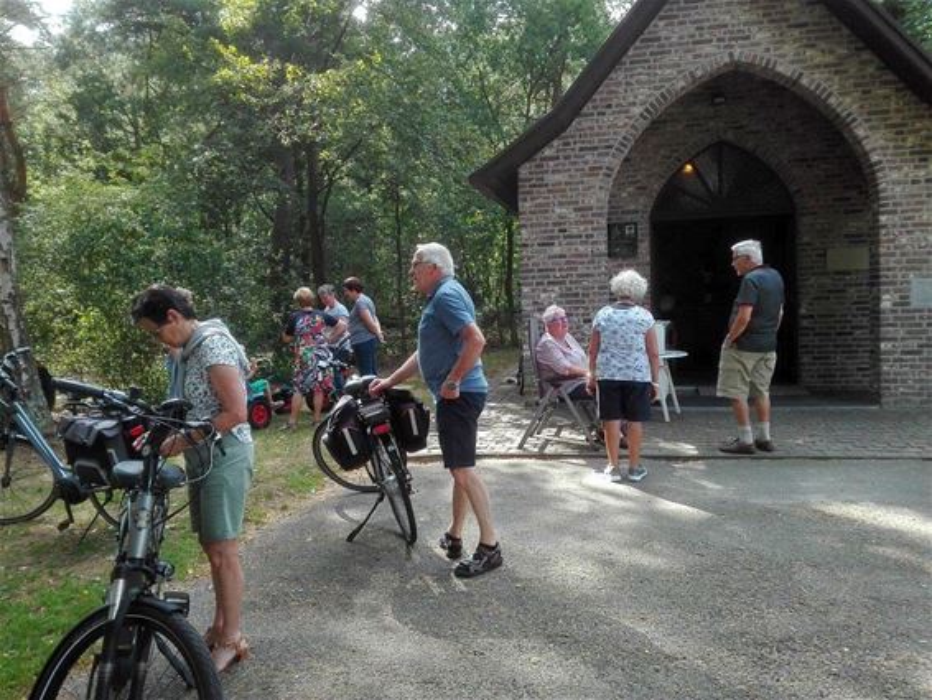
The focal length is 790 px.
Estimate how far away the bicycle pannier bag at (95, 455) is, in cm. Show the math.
Edges: (64, 451), (130, 452)
Actual size ~ 23.7 cm
Apparent size = sqrt((130 - 64)**2 + (452 - 451)**2) = 66 px
Distance = focal length * actual size / apparent size = 790 * 23.7 / 66 = 283.7 cm
